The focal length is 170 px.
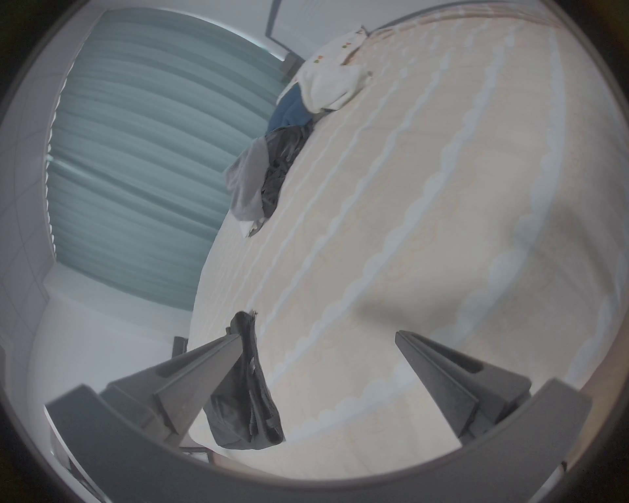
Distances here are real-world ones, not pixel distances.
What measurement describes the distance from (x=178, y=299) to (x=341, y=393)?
9.398 feet

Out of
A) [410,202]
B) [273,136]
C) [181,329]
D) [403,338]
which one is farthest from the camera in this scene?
[181,329]

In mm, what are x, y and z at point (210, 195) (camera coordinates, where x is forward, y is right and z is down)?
(1441, -1002, -543)

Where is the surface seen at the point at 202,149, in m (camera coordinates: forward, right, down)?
(1.164, -0.961, -0.889)

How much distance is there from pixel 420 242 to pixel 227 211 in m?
1.809

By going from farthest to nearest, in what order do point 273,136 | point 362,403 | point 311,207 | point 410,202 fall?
point 273,136, point 311,207, point 410,202, point 362,403

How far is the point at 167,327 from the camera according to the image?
6.071ft

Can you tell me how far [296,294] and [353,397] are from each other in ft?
0.428

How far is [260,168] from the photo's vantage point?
0.368 meters

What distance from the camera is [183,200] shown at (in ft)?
4.462

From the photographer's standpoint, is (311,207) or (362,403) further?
(311,207)

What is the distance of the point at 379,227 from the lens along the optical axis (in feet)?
0.482

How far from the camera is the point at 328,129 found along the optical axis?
0.307 meters

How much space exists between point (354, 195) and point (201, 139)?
1.628 metres

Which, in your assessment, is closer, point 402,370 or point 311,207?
point 402,370

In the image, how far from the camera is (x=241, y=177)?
34.3cm

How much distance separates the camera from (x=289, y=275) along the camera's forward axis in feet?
0.776

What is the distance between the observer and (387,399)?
0.089 meters

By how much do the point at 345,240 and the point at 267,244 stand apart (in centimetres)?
20.4

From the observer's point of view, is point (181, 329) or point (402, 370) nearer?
point (402, 370)

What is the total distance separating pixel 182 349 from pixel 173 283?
0.958 m

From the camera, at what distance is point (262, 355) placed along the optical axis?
0.740ft

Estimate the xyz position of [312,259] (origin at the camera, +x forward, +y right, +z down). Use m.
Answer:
(0.207, -0.002, 0.009)
